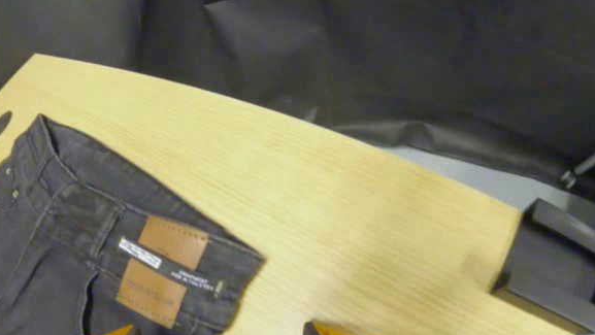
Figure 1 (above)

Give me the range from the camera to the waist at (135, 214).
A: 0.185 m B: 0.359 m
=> A
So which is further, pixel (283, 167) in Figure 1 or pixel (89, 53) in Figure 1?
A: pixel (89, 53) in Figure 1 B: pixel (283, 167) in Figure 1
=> A
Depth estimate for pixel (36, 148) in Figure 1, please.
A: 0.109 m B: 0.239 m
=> B
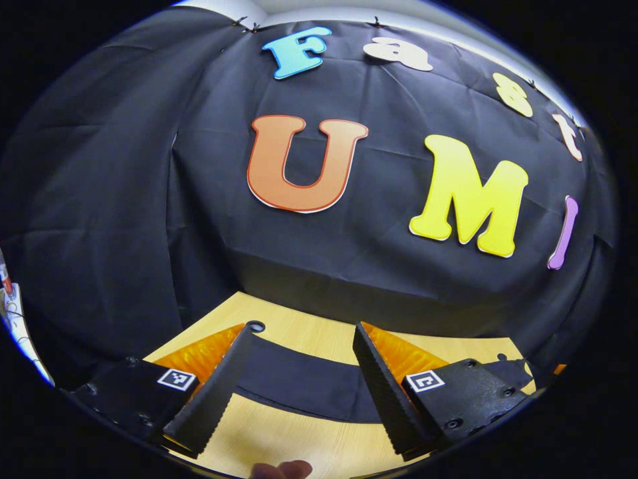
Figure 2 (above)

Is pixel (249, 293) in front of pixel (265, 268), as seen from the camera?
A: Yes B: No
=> B
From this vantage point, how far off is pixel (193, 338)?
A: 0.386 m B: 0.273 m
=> A
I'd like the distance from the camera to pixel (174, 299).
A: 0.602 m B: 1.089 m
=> A
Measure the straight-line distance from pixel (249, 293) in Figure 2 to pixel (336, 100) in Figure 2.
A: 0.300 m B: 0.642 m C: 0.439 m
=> B
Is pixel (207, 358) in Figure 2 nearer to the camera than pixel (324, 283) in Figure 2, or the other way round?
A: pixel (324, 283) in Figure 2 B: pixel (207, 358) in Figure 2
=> B
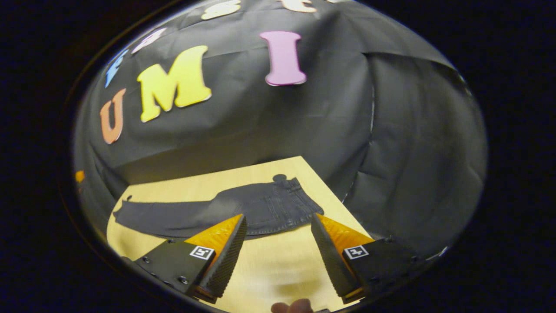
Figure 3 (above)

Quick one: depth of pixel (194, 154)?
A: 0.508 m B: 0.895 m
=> A
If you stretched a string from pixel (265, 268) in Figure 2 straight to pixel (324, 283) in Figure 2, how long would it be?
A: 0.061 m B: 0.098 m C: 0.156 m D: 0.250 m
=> C
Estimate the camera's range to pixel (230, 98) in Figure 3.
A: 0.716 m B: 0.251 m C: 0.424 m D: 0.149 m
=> C
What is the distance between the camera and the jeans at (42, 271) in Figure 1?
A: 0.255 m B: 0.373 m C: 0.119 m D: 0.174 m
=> D
